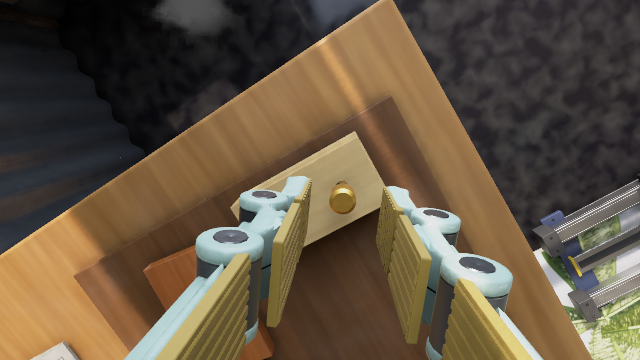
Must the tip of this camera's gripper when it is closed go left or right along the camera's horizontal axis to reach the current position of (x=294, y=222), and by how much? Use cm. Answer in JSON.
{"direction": "left", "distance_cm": 2.2}

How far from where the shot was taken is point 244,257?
11.6 centimetres

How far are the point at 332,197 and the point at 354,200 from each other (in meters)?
0.013

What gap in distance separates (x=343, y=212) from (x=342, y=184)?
0.060 feet

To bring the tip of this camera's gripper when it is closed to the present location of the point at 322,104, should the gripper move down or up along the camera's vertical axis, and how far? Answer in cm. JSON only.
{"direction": "up", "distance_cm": 7.9}

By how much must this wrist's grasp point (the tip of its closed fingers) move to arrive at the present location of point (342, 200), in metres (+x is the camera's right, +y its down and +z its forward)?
(0.001, -0.010, 0.037)

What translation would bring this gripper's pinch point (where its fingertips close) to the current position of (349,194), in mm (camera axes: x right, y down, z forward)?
(5, -14, 36)

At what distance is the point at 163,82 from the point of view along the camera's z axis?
108.1cm

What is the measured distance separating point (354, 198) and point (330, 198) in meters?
0.014

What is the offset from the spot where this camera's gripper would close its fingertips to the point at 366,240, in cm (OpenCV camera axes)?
(2.5, 2.6, 11.9)

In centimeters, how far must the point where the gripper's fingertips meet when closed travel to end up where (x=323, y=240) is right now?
12.4

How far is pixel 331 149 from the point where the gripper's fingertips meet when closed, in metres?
0.086

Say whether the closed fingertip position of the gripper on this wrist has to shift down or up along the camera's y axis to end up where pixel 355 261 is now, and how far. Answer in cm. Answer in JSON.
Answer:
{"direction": "down", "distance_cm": 4.3}

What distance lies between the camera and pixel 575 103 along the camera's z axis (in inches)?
40.96

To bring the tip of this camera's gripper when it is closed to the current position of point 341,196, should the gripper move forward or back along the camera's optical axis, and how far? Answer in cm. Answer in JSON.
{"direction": "forward", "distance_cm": 3.6}

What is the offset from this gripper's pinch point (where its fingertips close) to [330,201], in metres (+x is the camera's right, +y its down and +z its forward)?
(-0.006, -0.010, 0.039)

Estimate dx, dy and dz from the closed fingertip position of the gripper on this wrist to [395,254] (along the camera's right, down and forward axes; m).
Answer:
(0.019, 0.008, -0.033)

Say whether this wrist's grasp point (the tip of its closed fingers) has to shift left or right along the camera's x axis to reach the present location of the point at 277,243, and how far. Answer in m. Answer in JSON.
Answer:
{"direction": "left", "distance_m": 0.026}

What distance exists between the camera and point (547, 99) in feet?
3.417

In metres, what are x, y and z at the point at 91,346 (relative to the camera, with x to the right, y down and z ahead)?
(-0.207, 0.151, 0.365)
